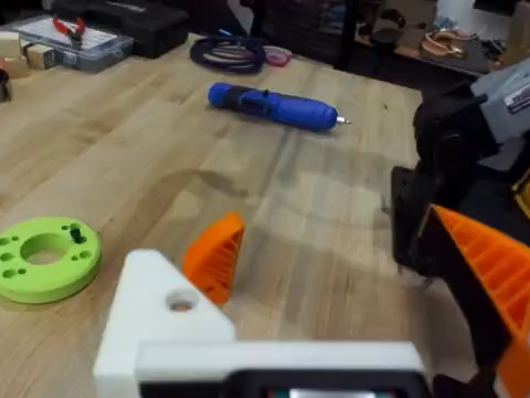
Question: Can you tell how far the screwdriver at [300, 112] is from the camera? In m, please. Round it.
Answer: The depth of the screwdriver at [300, 112] is 0.61 m.

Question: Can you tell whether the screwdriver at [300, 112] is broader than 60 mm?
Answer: no

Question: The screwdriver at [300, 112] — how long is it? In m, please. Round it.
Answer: End to end, the screwdriver at [300, 112] spans about 0.25 m.

